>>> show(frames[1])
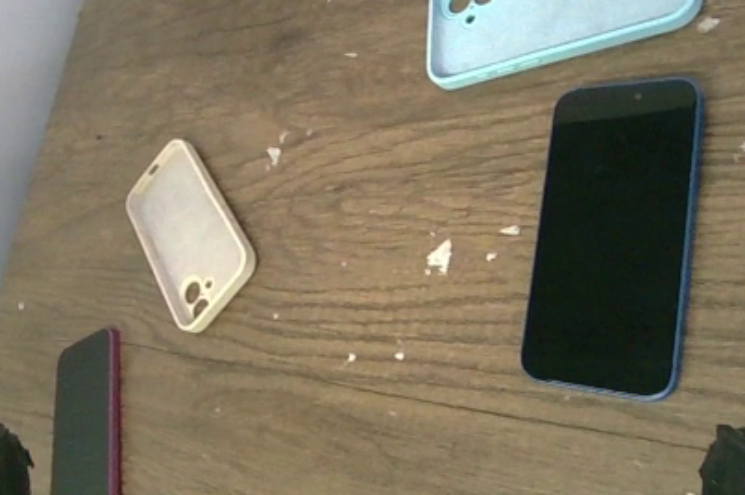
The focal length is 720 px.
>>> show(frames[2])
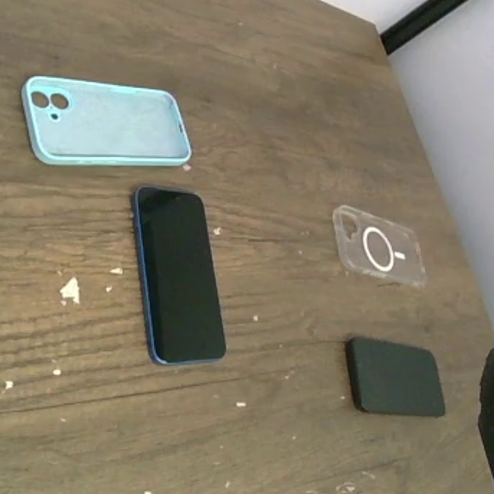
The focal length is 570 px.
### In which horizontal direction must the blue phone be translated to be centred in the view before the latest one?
Left

